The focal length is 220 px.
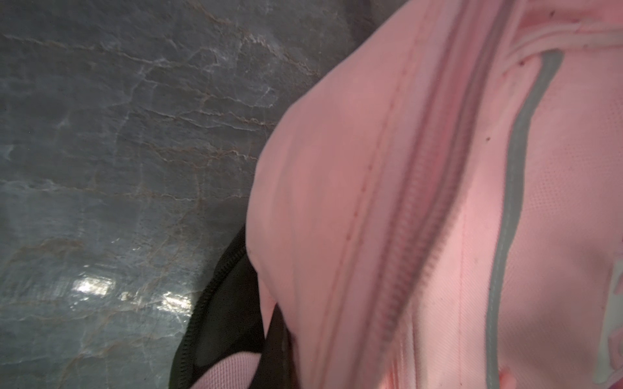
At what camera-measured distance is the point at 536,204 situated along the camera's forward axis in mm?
96

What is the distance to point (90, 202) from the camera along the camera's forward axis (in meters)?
0.103

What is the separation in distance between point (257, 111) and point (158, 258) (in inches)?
3.68

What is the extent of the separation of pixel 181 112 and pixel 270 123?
1.80 inches

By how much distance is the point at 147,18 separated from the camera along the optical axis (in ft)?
0.331

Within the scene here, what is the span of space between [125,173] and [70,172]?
0.020 metres

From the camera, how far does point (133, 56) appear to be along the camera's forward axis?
10.1cm

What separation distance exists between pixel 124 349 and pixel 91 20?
15.0 centimetres

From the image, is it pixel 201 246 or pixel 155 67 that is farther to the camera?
pixel 201 246

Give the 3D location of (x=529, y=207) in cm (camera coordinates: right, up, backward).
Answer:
(9.5, -0.7, -9.7)

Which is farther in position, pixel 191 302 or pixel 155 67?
pixel 191 302

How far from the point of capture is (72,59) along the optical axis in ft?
0.306

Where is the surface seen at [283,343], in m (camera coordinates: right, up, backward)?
(-0.011, -0.046, -0.070)

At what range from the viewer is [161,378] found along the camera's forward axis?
126 millimetres

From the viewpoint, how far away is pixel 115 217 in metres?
0.107

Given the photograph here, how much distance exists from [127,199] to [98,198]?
0.011 m

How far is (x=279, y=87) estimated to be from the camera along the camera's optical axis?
129mm

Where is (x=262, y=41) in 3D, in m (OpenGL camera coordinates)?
(-0.030, 0.079, -0.121)

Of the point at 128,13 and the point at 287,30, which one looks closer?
the point at 128,13

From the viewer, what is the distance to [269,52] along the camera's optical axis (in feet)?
0.406
